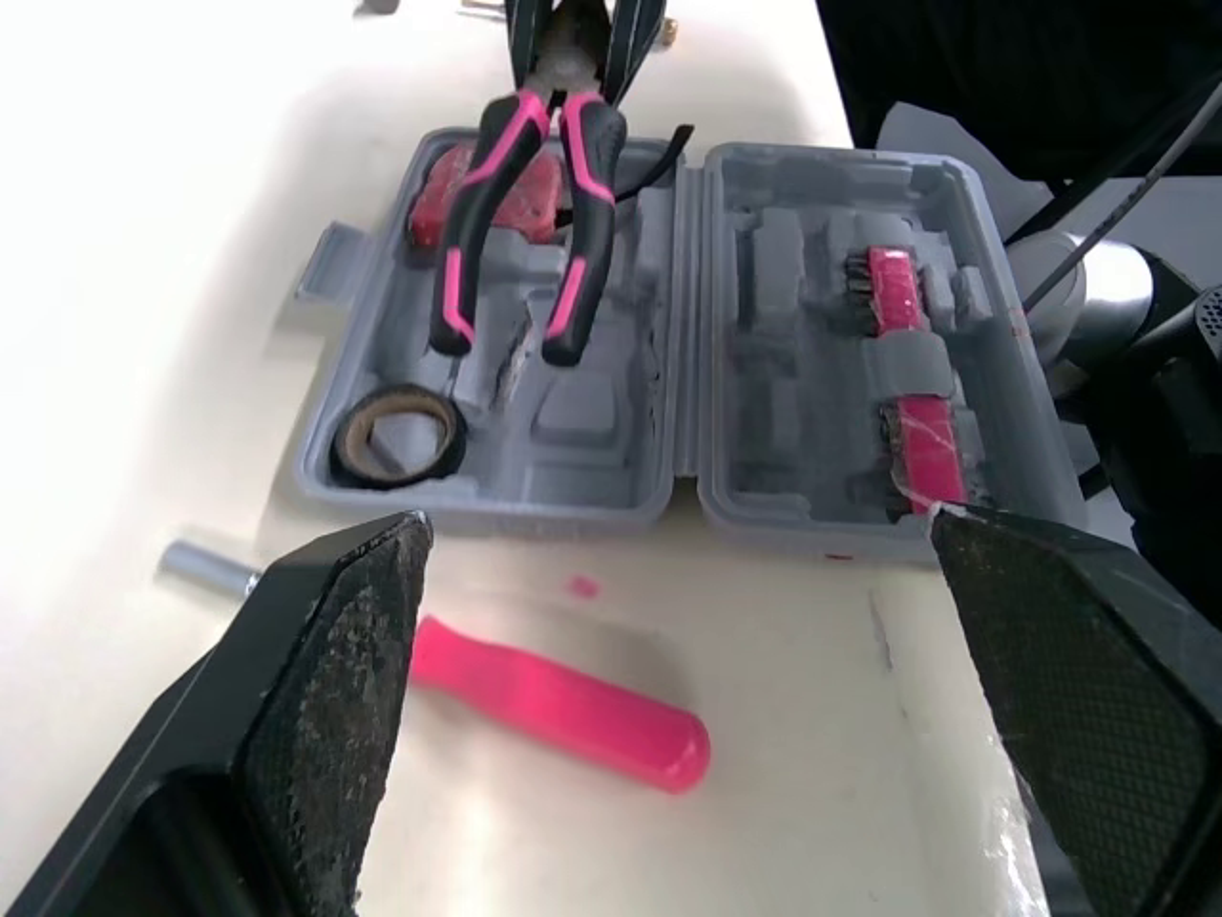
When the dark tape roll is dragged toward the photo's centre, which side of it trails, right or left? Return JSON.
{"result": "left"}
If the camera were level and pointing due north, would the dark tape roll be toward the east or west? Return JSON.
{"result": "west"}
